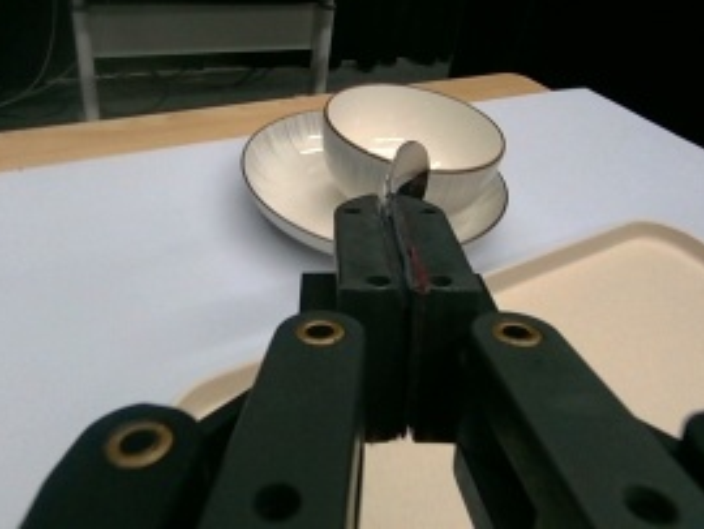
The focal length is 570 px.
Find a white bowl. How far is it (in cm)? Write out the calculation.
Pixel: (379, 115)
Opposite edges: (323, 132), (498, 160)
Span in the image = √((498 - 323)² + (160 - 132)²) = 177 px
Physical span ≈ 11.2 cm
Distance = focal length · physical span / span in the image = 570 · 11.2 / 177 = 36.1 cm
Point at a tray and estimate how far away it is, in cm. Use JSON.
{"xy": [700, 340], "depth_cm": 32.9}
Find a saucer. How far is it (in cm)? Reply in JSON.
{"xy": [288, 181], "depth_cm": 40.2}
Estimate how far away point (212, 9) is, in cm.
171.5
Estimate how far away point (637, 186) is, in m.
0.481
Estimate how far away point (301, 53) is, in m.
2.295
